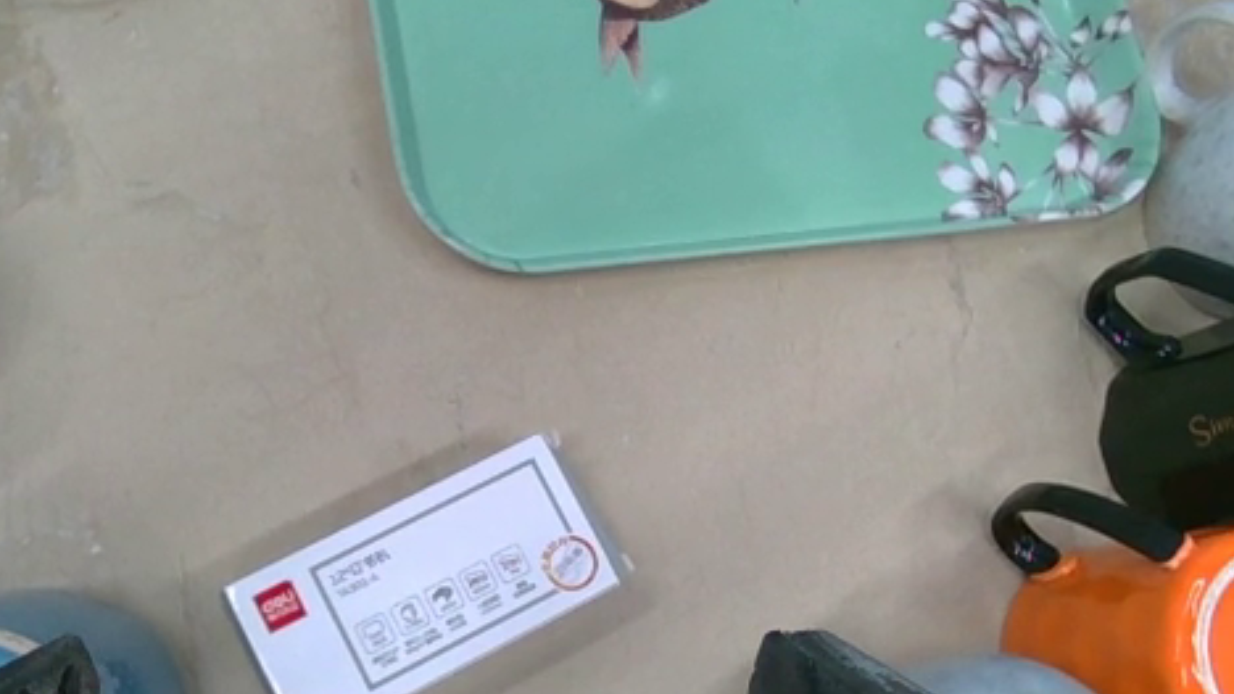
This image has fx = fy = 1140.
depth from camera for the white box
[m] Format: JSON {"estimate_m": 0.348}
